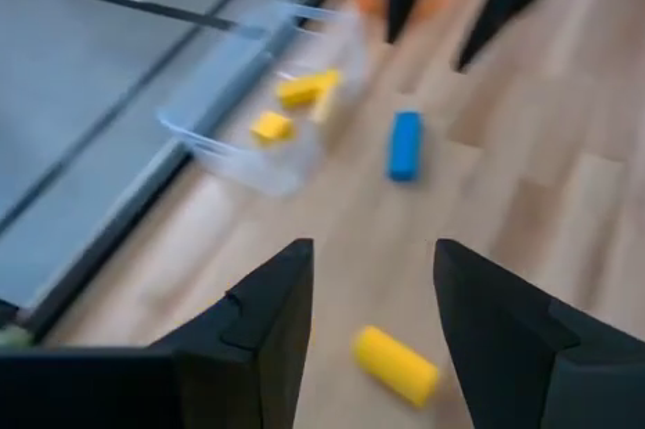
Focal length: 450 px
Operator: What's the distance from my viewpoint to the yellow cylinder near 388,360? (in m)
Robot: 0.316 m.
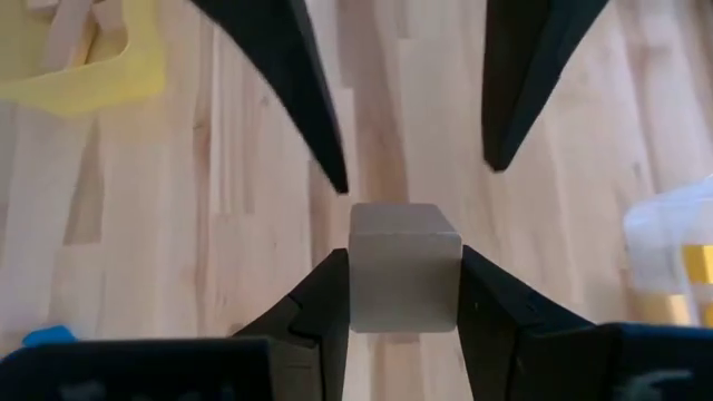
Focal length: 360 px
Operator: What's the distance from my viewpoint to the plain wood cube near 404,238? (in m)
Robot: 0.097 m.
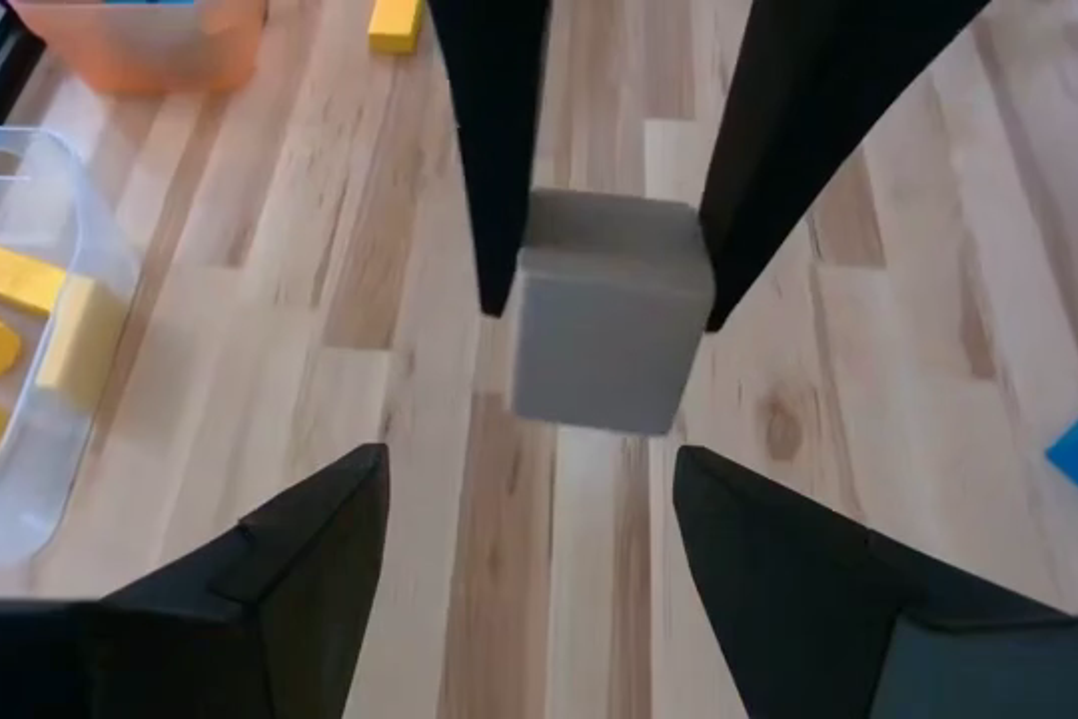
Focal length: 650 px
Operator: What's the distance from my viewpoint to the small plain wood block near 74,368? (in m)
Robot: 0.304 m.
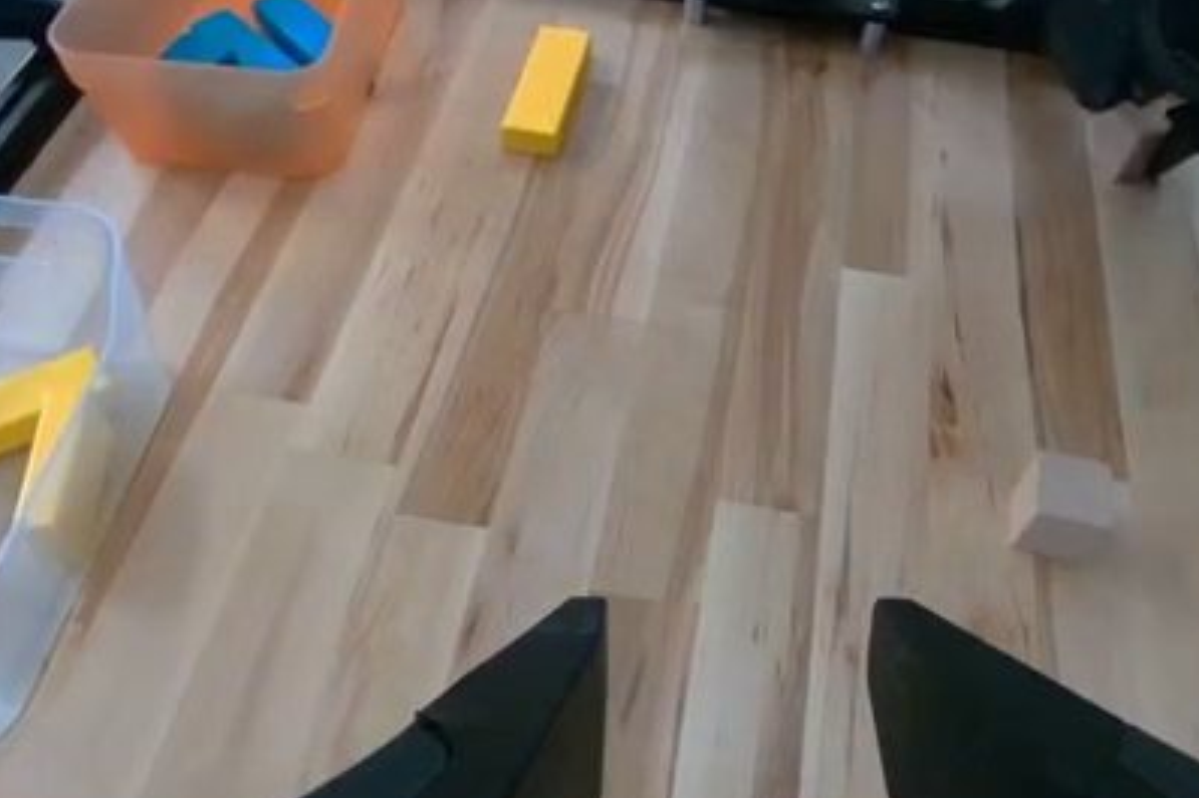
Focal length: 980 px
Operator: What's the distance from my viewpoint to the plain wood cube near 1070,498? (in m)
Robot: 0.378 m.
